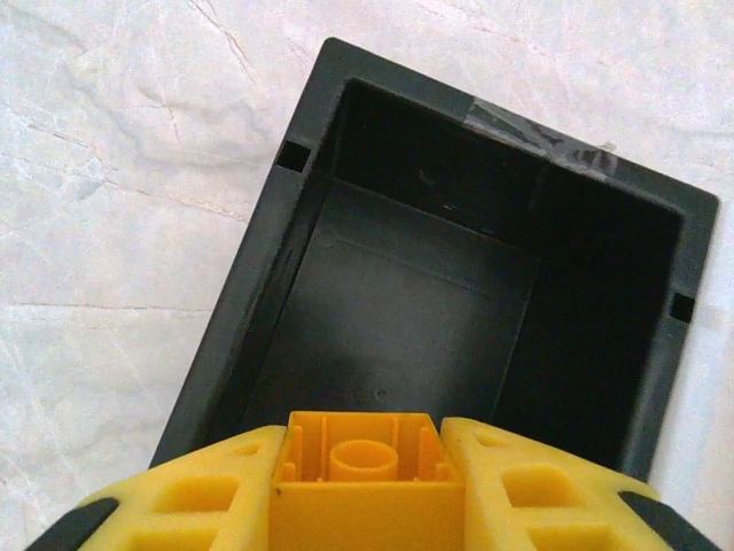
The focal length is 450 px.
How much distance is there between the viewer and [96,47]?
188 mm

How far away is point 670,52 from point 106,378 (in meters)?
0.297

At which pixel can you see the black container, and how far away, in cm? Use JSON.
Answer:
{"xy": [264, 287], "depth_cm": 11.0}

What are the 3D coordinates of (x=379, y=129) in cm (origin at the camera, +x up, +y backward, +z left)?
(4.5, -13.8, -0.6)

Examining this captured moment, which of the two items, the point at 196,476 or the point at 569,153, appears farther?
the point at 569,153

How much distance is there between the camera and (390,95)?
120mm

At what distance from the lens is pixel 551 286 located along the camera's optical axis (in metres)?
0.181

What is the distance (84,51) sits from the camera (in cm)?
18.7

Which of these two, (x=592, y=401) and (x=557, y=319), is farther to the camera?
(x=557, y=319)

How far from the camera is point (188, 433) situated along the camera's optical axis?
0.104 meters

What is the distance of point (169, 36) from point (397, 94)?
130 millimetres

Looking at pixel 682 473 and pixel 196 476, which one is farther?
pixel 682 473

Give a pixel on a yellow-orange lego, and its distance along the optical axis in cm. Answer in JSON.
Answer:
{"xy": [358, 505], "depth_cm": 7.3}

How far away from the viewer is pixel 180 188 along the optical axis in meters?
0.186

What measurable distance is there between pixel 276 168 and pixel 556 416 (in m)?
0.119

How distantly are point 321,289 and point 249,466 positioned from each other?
0.118 meters

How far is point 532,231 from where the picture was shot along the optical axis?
0.569ft

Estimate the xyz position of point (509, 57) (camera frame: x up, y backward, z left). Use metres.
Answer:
(0.102, -0.209, -0.070)

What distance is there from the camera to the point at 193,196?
0.611ft
